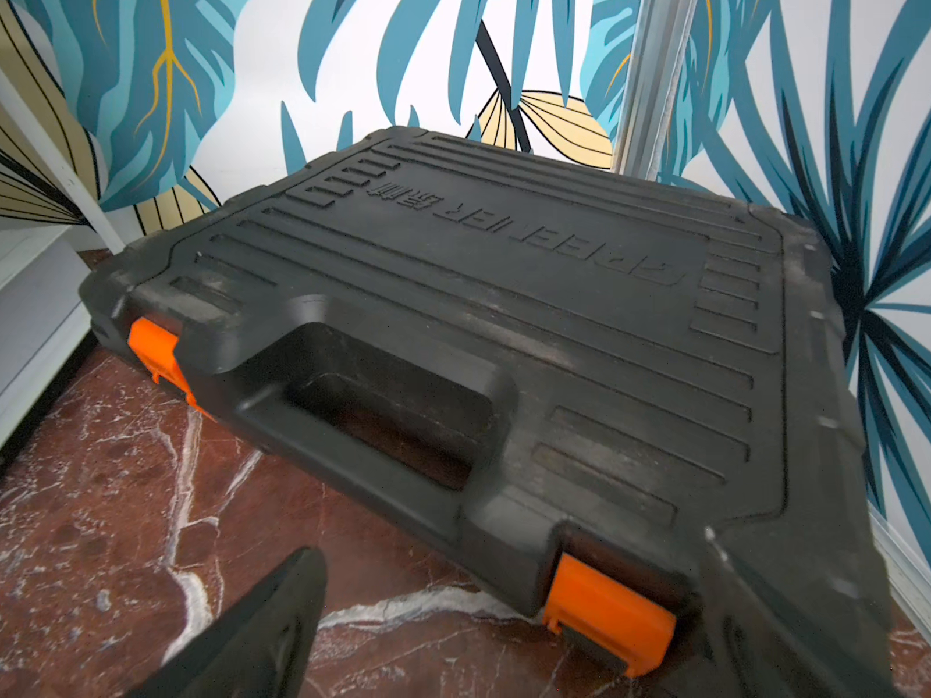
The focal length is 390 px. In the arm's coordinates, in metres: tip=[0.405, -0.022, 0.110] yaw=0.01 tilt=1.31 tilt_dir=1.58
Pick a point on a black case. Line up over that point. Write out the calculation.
Black case: pixel (505, 314)
Where the gripper would land: (506, 668)
Offset right in the picture ≈ -0.003 m
Offset up in the picture ≈ 0.109 m
Picture right, in the arm's axes = (cos(yaw), sin(yaw)) = (cos(0.01), sin(0.01)) = (1.000, 0.010)
Picture up, in the arm's axes = (-sin(yaw), cos(yaw)) = (-0.010, 1.000)
Move = offset right × picture right + offset up × picture up = -0.003 × (1.000, 0.010) + 0.109 × (-0.010, 1.000) = (-0.004, 0.109) m
Goal = tip + move = (0.405, -0.022) + (-0.004, 0.109) = (0.401, 0.087) m
Distance to move = √((-0.004)² + 0.109²) = 0.109 m
Lined up before moving (within 0.02 m)? 0.109 ≥ 0.02, so no
